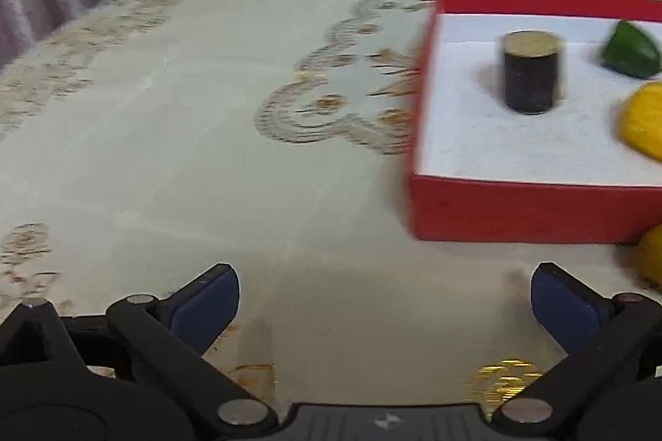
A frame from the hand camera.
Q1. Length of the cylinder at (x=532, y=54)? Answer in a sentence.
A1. Physically, the cylinder at (x=532, y=54) is about 1.7 inches in length.

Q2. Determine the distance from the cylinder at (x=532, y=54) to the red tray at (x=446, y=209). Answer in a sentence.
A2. The distance from the cylinder at (x=532, y=54) to the red tray at (x=446, y=209) is 3.9 inches.

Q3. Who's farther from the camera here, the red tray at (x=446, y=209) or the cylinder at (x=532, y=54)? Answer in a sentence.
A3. From the camera's viewpoint, the farther of the red tray at (x=446, y=209) and the cylinder at (x=532, y=54) is the cylinder.

